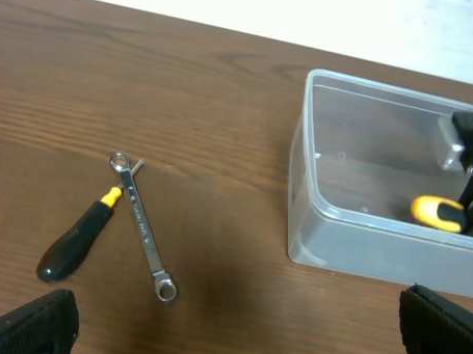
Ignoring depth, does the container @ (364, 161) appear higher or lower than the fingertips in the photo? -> higher
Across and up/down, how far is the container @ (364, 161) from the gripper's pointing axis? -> right by 0.152 m, down by 0.089 m
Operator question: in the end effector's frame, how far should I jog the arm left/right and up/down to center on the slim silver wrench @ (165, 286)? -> left by 0.061 m, down by 0.126 m
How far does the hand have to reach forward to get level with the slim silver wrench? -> 0.139 m
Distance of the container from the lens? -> 0.416 m
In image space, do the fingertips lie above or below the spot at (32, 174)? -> below
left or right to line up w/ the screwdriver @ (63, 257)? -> left
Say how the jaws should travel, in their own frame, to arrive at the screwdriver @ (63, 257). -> left by 0.139 m, down by 0.098 m, forward by 0.140 m
